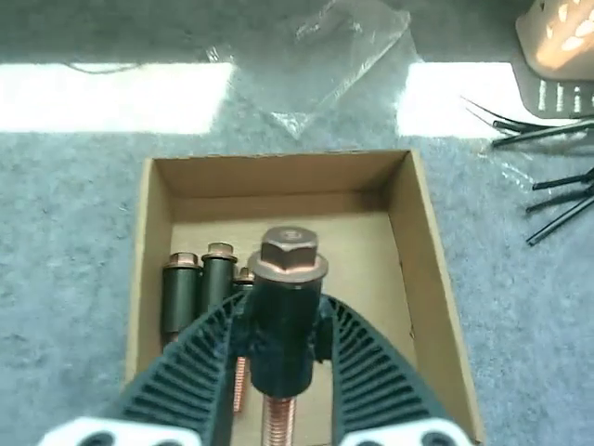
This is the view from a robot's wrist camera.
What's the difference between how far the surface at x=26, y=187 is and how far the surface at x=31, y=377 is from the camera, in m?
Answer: The gap is 0.040 m.
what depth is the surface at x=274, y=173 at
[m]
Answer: Roughly 0.247 m from the viewpoint.
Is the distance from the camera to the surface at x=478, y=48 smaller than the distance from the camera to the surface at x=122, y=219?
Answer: Nope.
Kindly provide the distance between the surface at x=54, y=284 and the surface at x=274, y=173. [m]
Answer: Best guess: 0.139 m.
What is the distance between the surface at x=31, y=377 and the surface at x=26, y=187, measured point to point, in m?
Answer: roughly 0.114 m
